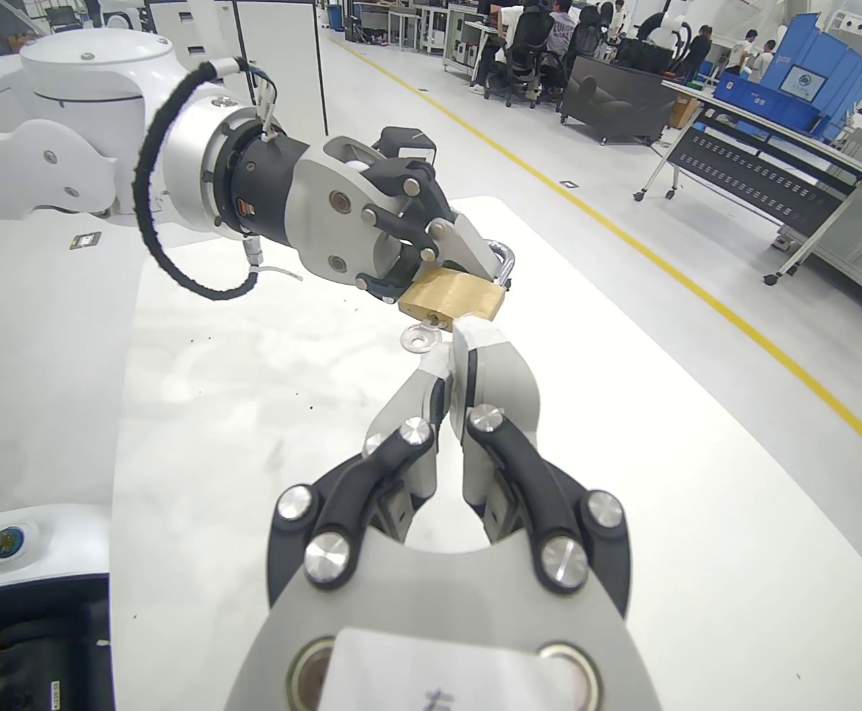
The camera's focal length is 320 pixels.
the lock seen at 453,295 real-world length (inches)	1.9
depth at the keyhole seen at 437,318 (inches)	6.4
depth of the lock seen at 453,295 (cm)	16.3
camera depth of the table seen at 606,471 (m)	0.300
